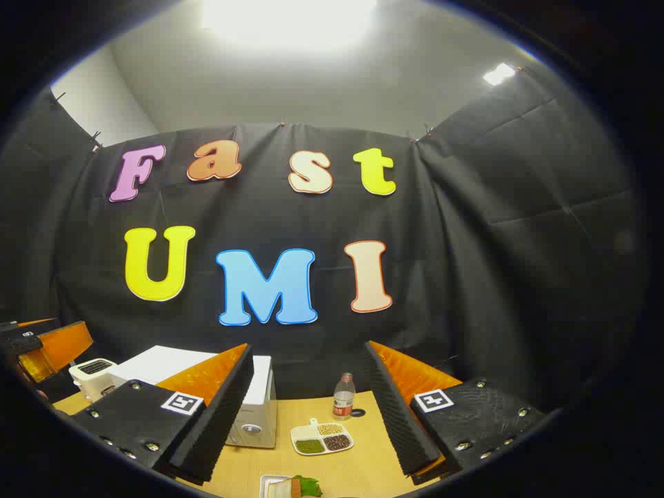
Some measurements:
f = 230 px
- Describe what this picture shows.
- A gripper's two jaws reach towards a table holding a white boxy appliance, a bottle and a divided dish of small foods, with large colourful letters on a dark curtain behind.
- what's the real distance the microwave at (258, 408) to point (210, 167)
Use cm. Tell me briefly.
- It's about 89 cm.
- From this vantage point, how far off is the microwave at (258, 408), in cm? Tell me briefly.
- Its depth is about 31 cm.
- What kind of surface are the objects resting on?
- They are resting on a light wood-coloured table.
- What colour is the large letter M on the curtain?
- The letter M is blue.
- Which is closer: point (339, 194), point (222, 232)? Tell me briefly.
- Looks like point (222, 232).
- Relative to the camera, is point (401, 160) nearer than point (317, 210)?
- no
